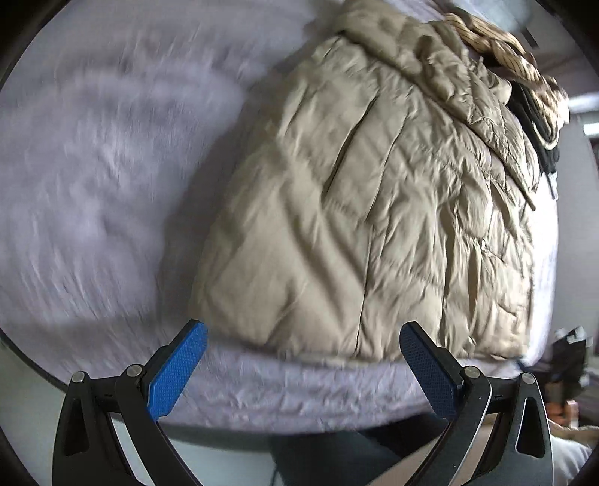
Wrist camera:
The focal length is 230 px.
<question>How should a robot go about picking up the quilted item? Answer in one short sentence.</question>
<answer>Pinch a fold of the soft fabric gently and lift slowly so it doesn't snag.</answer>
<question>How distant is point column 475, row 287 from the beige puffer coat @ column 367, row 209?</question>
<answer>17.6 cm</answer>
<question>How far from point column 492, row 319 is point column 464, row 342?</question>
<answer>7.7 cm</answer>
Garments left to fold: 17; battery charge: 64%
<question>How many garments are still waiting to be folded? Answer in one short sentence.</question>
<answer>There are 17 garments left to fold.</answer>
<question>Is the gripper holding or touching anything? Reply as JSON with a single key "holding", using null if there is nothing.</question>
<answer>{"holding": null}</answer>
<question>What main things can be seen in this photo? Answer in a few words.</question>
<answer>A quilted garment, a fuzzy surface, gripper fingers</answer>
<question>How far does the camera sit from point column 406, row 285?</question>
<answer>17.5 cm</answer>
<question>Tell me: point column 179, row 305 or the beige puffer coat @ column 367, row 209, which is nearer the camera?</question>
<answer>Point column 179, row 305</answer>
